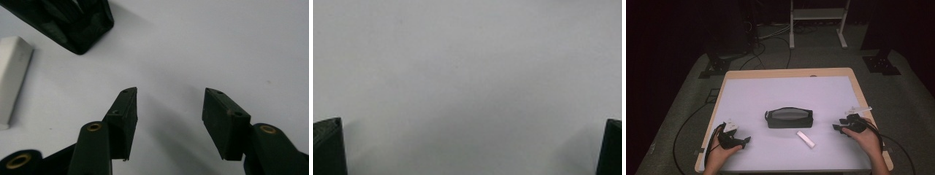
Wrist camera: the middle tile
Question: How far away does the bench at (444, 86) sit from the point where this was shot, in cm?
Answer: 10.9 cm

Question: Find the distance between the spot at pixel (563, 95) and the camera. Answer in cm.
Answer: 10.9 cm

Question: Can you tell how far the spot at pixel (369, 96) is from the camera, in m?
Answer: 0.104 m

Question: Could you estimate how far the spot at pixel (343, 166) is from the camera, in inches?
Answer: 3.3 in

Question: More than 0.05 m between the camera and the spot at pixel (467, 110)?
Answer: yes

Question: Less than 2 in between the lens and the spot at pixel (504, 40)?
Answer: no

